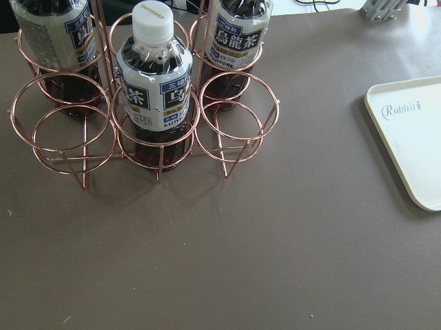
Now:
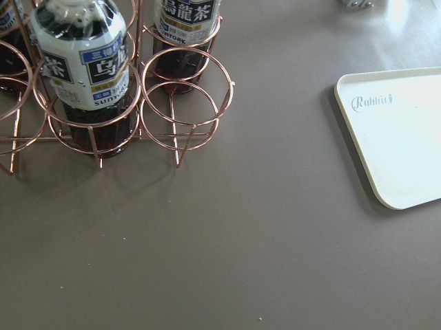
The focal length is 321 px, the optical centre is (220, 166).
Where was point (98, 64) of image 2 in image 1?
[172, 93]
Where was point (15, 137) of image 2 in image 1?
[85, 157]
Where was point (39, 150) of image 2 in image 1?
[106, 167]
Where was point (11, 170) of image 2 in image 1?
[84, 186]
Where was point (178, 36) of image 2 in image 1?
[228, 61]
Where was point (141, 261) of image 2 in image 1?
[199, 264]
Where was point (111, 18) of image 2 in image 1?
[183, 54]
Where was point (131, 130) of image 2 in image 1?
[188, 147]
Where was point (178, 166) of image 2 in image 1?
[226, 177]
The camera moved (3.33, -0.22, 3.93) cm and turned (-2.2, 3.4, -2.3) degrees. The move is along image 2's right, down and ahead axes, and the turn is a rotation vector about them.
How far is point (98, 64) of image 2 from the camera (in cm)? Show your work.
Match in image 1: (172, 93)
Lens distortion: small
With the camera's turn undone = (172, 93) rotated by (2.2, -3.4, 2.3) degrees = (155, 77)
Shift in x = 155 - 98 = 57 px
Pixels from centre = 155 - 220 = -65 px
Depth = (focal length * move right - pixels from centre * move ahead) / shift = (321 * 3.33 - (-65) * 3.93) / 57 = (1068.93 - (-255.45)) / 57 = 1324.38 / 57 = 23.2 cm
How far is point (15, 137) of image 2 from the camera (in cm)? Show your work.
Match in image 1: (85, 157)
Lens distortion: small
With the camera's turn undone = (85, 157) rotated by (2.2, -3.4, 2.3) degrees = (62, 138)
Shift in x = 62 - 15 = 47 px
Pixels from centre = 62 - 220 = -158 px
Depth = (focal length * move right - pixels from centre * move ahead) / shift = (321 * 3.33 - (-158) * 3.93) / 47 = (1068.93 - (-620.94)) / 47 = 1689.87 / 47 = 36.0 cm
